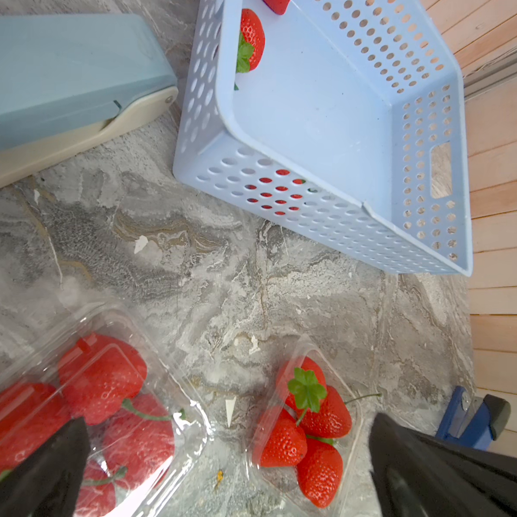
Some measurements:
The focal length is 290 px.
What's the depth to the container at 317,147? No need to be exact. Don't use digits. Answer: Thirty-one centimetres.
Relative to where the hand is now, is the container at 317,147 left or right? Answer: Right.
If I want the jaws centered on the container at 317,147 vertically in the wrist view, how far up or down do I go? No need to be exact. Don't use digits. Answer: Five centimetres up.
